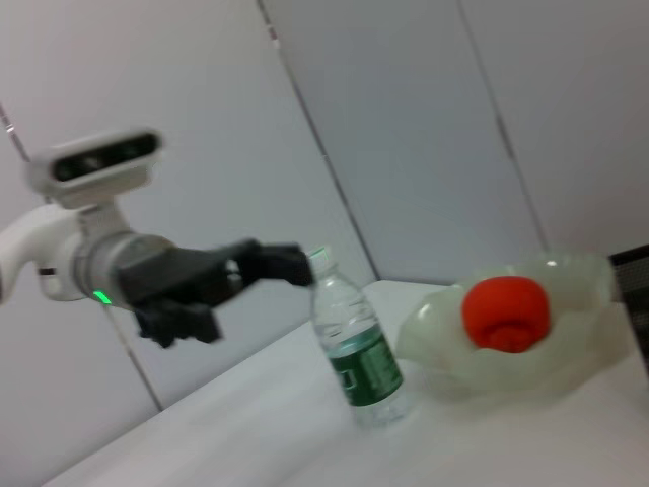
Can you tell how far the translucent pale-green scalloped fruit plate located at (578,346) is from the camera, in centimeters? 53.5 cm
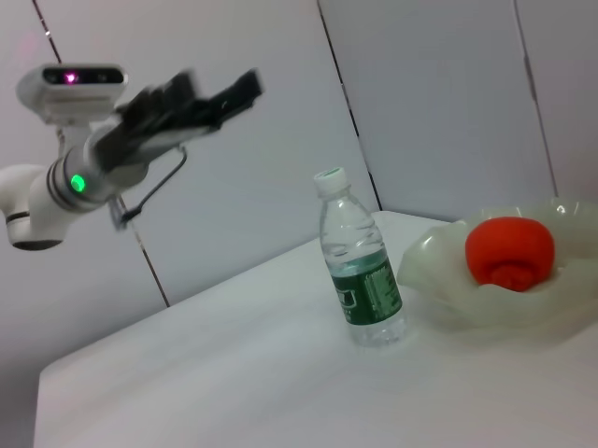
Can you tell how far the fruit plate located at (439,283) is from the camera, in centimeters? 60.6 cm
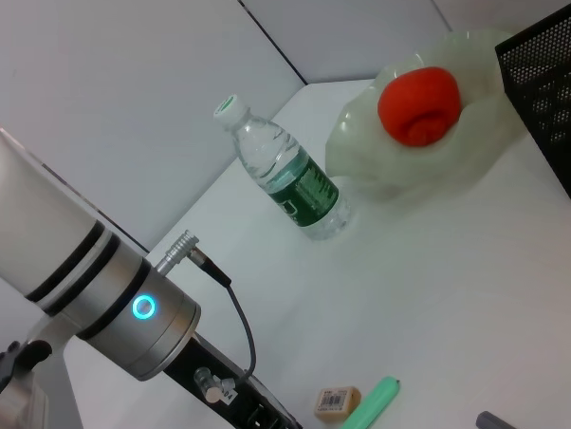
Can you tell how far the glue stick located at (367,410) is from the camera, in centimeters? 40.9 cm
